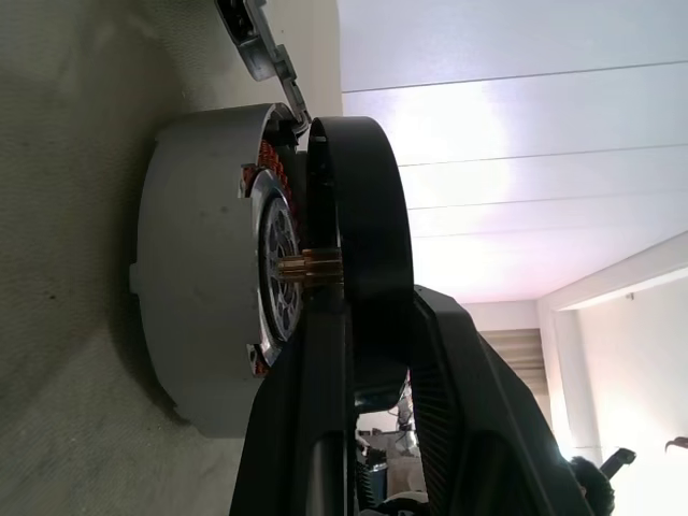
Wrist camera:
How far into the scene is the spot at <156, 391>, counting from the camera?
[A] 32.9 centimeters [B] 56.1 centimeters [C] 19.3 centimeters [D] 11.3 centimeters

D

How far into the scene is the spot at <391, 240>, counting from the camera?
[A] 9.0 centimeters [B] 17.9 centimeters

A

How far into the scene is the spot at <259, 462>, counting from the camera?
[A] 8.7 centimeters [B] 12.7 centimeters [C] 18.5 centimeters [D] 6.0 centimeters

D

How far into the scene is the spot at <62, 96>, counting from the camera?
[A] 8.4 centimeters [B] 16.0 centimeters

A

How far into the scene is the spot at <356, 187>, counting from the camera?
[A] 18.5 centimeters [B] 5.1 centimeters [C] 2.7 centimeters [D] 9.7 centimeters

D

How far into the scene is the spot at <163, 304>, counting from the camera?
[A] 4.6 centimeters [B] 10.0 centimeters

B

